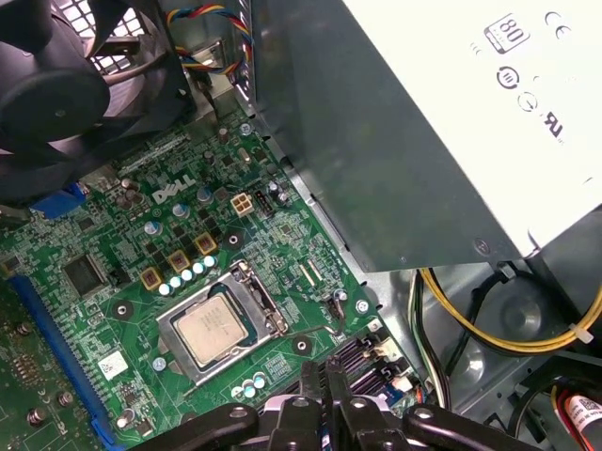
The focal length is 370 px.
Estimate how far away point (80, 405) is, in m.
0.190
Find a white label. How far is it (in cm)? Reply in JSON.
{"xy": [114, 364], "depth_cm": 20.8}
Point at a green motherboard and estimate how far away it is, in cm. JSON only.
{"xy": [195, 215], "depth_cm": 22.6}
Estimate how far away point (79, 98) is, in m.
0.130
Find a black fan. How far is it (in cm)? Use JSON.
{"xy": [70, 119], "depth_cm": 13.6}
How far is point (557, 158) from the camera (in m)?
0.096
